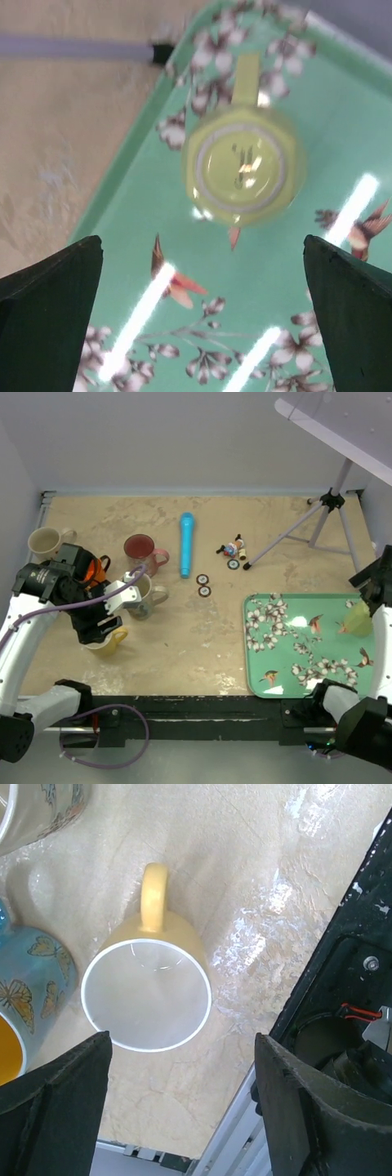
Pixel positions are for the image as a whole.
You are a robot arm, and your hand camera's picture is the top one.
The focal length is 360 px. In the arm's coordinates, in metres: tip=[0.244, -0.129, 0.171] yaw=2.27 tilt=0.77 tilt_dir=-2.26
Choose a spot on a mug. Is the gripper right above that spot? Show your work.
Mug: pixel (241, 168)
Going straight down, the gripper lands at: (234, 221)
Error right in the image: about 0.013 m
Error up in the image: about 0.041 m
Image right, in the arm's axes = (cos(yaw), sin(yaw)) = (cos(2.27), sin(2.27)) = (-0.644, 0.765)
Image up, in the arm's axes = (-sin(yaw), cos(yaw)) = (-0.765, -0.644)
Move = error right * image right + error up * image up = 0.013 * (-0.644, 0.765) + 0.041 * (-0.765, -0.644) = (-0.040, -0.016) m
New position = tip + move = (0.244, -0.129) + (-0.040, -0.016) = (0.204, -0.145) m
Distance to move = sqrt((-0.040)^2 + (-0.016)^2) = 0.043 m
Lined up (within 0.02 m)? 0.043 >= 0.02, so no
